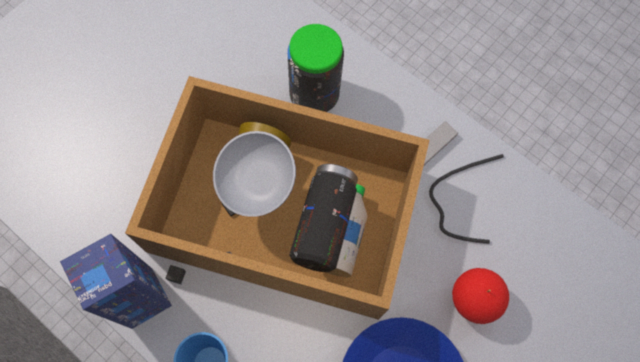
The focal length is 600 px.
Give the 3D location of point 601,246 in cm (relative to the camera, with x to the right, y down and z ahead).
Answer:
(45.6, 10.6, 97.2)

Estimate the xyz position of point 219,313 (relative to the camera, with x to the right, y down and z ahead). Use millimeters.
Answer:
(-155, 203, 921)

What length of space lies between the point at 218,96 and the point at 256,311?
338 millimetres

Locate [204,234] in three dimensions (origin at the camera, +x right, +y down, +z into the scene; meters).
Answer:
(-0.185, 0.086, 0.959)

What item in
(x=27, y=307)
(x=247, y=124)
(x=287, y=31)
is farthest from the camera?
(x=27, y=307)

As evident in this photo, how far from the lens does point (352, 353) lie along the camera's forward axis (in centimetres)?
88.7

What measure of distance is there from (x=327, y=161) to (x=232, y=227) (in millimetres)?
192

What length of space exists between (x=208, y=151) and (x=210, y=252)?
0.763ft

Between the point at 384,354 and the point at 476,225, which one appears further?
the point at 476,225

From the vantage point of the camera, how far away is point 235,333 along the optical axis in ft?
2.989

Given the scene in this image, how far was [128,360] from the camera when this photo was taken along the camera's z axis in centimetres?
169.0

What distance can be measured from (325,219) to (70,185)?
442 mm

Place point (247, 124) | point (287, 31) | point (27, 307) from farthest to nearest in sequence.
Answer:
point (27, 307)
point (287, 31)
point (247, 124)

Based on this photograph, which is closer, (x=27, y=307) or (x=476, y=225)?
(x=476, y=225)

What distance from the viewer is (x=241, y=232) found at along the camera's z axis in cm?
96.1

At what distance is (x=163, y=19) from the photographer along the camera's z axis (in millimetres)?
1096

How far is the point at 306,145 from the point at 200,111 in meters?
0.184

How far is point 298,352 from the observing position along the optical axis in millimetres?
904

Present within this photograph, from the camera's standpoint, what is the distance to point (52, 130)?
3.334 ft

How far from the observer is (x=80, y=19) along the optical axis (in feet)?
3.581

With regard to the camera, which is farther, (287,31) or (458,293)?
(287,31)

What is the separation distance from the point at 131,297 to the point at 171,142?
238 millimetres

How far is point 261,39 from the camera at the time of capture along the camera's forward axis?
42.79 inches
